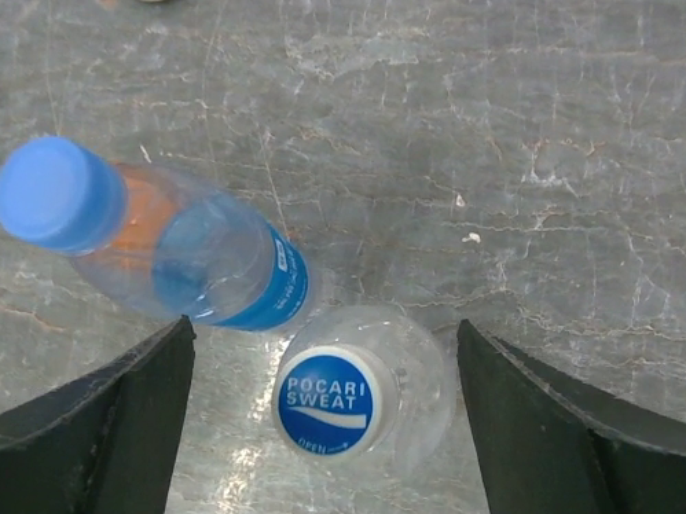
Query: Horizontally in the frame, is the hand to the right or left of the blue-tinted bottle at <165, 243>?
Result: right
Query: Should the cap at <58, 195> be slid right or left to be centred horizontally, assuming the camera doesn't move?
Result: right
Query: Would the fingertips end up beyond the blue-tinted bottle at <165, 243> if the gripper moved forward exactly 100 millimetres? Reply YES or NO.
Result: YES
